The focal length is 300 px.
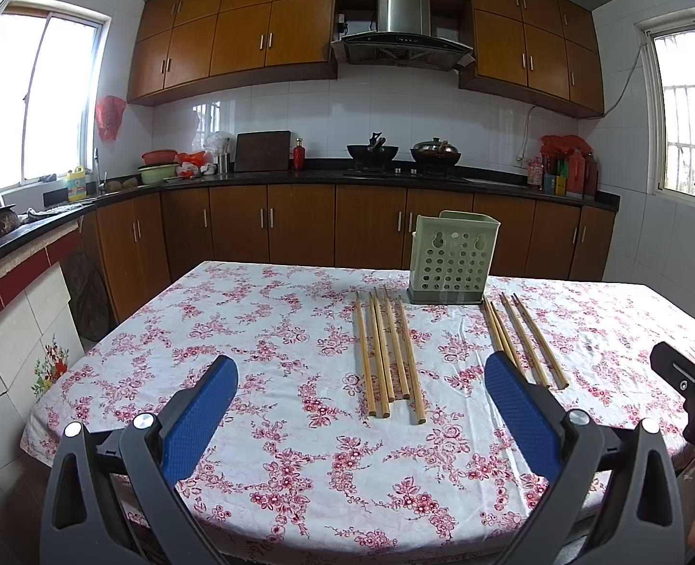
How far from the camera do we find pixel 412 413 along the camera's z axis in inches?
10.34

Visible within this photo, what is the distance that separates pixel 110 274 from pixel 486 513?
178.0cm

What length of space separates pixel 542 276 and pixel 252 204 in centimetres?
186.8

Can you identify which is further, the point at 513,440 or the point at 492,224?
the point at 492,224

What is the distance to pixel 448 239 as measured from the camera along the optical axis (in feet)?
1.421

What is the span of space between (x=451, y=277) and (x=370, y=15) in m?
2.254

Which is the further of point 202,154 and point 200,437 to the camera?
point 202,154

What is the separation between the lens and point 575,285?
573 mm

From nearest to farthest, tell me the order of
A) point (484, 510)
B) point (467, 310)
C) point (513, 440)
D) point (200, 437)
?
1. point (200, 437)
2. point (484, 510)
3. point (513, 440)
4. point (467, 310)

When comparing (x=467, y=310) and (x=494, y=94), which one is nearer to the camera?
(x=467, y=310)

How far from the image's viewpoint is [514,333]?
389 mm

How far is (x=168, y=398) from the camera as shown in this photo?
0.833 ft

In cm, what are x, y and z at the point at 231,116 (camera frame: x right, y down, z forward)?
(-92.6, -128.4, 194.2)

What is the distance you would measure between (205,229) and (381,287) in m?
1.517

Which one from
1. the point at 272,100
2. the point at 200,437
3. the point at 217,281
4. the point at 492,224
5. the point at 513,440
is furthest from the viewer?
the point at 272,100

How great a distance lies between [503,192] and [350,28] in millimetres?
1627

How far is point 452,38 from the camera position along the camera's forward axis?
1581 millimetres

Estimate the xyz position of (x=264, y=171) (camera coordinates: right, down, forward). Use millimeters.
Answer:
(-608, -797, 2001)

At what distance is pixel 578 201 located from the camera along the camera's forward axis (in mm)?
1445

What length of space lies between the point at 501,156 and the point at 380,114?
3.209ft

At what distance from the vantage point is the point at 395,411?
266mm

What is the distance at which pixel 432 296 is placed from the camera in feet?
1.568

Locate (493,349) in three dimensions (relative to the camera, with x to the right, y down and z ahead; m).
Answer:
(0.193, 0.091, 0.355)
